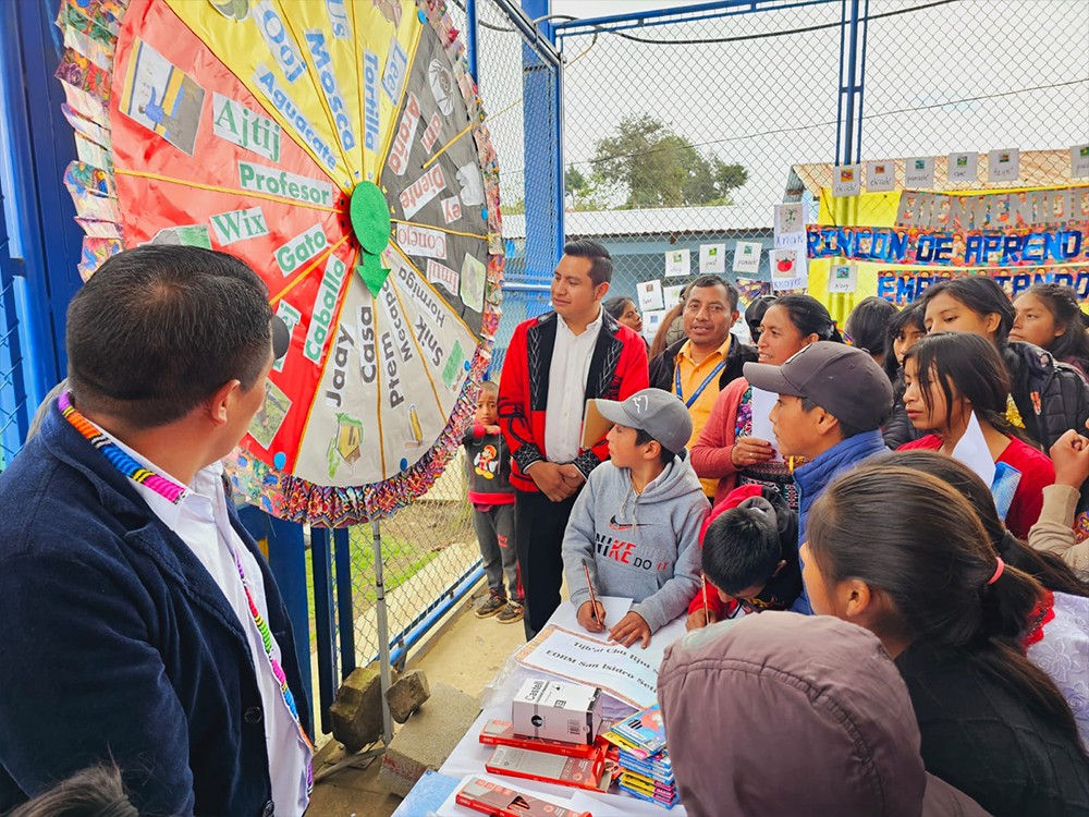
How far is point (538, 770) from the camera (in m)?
1.396
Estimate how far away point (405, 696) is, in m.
2.576
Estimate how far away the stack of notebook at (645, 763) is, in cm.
134.8
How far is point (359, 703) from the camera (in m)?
2.521
